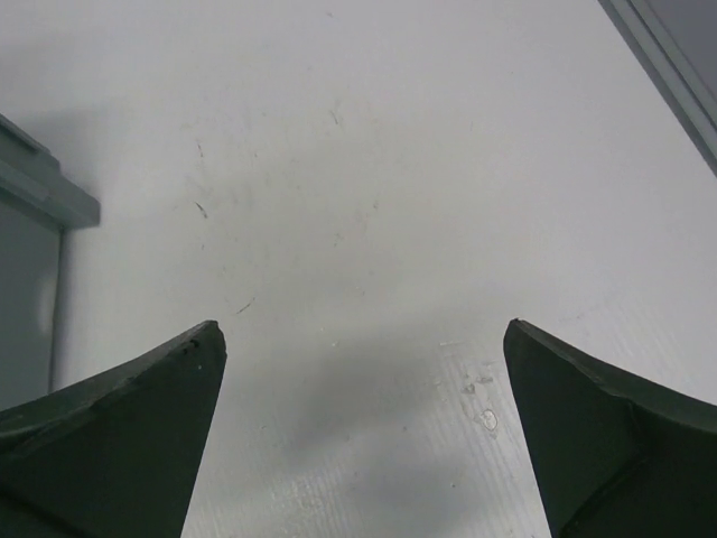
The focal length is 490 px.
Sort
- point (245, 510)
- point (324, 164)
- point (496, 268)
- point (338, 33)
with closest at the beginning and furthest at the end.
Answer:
point (245, 510)
point (496, 268)
point (324, 164)
point (338, 33)

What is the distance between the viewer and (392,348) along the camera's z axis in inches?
10.33

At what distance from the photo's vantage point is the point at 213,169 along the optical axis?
30.6 cm

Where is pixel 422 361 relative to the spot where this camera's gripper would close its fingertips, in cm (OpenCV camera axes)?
(3.2, 3.0, 11.0)

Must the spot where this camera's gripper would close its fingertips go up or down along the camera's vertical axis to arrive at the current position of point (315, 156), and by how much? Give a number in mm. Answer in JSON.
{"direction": "up", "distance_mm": 90}

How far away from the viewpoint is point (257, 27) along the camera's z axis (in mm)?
342

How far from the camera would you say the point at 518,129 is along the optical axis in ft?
0.98

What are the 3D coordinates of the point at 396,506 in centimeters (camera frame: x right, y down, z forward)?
(1.9, 11.8, 23.8)

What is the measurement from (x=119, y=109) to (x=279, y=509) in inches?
10.69

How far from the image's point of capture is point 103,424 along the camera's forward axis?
0.271ft

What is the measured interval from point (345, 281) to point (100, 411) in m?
0.20

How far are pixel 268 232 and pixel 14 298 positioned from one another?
0.13 metres

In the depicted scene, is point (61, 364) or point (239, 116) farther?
point (239, 116)

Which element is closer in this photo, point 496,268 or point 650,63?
point 496,268

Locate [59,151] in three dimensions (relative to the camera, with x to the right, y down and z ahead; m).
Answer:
(-0.195, -0.077, 0.320)

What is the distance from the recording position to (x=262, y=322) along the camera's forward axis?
0.894ft

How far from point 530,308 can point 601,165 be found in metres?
0.10

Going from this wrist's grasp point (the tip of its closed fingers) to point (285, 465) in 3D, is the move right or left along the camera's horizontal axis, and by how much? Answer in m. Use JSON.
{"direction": "left", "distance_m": 0.040}

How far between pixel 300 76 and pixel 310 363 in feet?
0.63

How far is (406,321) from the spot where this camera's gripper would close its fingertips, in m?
0.12

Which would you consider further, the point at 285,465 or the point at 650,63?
the point at 650,63

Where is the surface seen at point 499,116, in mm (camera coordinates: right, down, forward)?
(89, -97, 304)

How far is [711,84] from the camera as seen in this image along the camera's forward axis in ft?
0.99

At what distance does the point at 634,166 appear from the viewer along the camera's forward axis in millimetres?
287

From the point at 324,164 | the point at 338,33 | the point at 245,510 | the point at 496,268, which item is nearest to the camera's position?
the point at 245,510

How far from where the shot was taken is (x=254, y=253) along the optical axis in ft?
0.94

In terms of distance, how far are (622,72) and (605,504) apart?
309 millimetres
